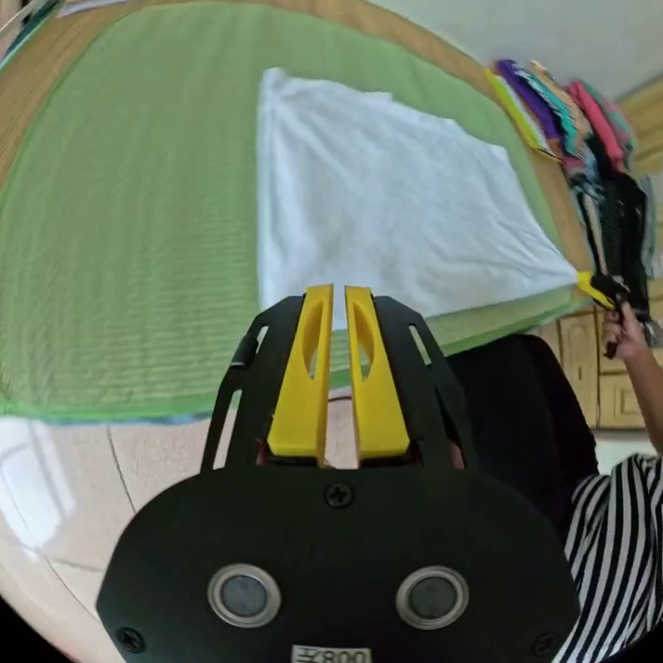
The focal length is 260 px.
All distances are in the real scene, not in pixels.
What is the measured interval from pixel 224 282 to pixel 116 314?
0.117 metres

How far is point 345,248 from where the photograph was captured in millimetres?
289

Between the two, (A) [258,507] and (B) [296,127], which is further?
(B) [296,127]

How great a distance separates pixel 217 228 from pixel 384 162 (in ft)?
0.823

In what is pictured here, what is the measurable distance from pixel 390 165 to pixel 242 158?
208mm

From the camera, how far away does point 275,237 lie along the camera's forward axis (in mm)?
262

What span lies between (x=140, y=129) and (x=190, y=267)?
20.5 cm

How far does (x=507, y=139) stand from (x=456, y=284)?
62.4 cm

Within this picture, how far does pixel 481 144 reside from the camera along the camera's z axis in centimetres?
44.1

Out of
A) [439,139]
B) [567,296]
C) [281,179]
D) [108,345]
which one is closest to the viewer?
[108,345]

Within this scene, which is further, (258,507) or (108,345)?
(108,345)

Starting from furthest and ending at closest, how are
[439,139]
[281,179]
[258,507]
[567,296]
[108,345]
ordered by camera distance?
[567,296] → [439,139] → [281,179] → [108,345] → [258,507]

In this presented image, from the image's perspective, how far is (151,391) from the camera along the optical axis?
0.214 meters

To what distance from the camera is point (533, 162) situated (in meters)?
0.594

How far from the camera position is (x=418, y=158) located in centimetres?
35.0

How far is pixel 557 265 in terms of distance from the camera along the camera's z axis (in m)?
0.483

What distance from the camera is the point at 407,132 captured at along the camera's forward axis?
0.345 meters

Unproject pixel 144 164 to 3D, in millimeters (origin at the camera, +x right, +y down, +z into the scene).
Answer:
(-220, -185, 215)

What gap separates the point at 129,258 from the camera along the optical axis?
21.4 centimetres

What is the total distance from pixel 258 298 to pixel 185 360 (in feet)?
0.311

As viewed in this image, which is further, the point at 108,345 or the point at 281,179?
the point at 281,179

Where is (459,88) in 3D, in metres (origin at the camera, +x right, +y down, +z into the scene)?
(0.355, -0.652, 0.460)

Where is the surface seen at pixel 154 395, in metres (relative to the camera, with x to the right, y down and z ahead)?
(-0.168, 0.065, 0.215)
